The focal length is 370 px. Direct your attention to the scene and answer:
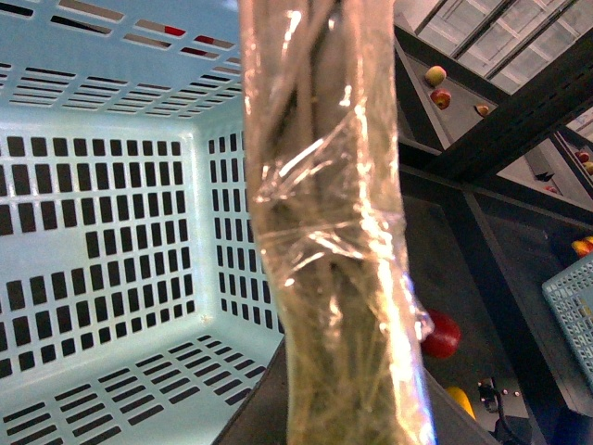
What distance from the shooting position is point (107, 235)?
11.31 inches

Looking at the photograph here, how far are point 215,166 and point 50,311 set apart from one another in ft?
0.549

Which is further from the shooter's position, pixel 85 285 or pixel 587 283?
pixel 587 283

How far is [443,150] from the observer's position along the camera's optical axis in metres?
1.066

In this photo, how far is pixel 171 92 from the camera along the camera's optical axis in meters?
0.238

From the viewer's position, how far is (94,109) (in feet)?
0.867

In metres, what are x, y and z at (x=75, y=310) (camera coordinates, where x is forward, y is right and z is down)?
(0.275, -0.165, 0.062)

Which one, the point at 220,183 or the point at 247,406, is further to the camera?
the point at 220,183

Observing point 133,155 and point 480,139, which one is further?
point 480,139

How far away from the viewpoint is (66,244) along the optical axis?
269mm

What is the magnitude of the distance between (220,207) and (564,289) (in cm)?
104.1

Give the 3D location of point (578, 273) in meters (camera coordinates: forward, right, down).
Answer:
(0.972, 0.750, 0.124)

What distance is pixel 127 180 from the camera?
11.70 inches

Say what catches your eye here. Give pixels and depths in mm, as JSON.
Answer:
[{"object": "red apple", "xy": [442, 334], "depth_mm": 638}]

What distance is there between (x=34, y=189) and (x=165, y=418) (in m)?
0.179

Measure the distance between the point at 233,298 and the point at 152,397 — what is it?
10.3 cm

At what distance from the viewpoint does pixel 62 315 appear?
0.883ft

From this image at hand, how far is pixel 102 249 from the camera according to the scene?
286 millimetres
